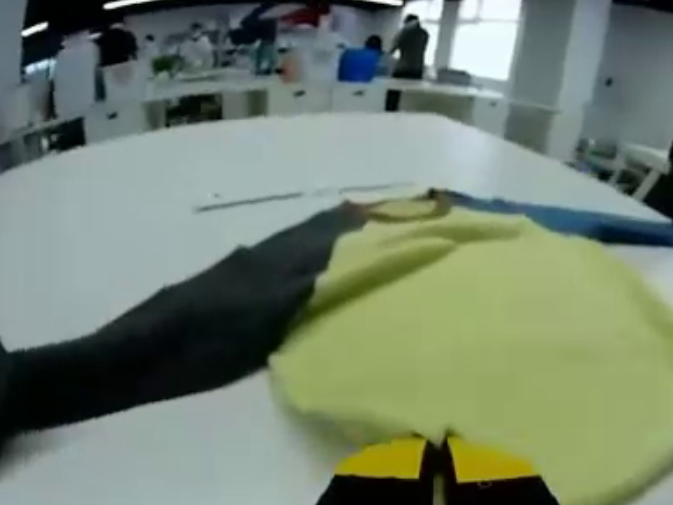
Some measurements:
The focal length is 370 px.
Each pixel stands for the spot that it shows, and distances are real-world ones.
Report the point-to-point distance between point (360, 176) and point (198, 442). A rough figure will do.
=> 0.42 m
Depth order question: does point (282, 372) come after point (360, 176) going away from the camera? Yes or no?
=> no
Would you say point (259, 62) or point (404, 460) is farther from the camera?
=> point (259, 62)
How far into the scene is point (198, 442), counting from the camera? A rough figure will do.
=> 0.17 m
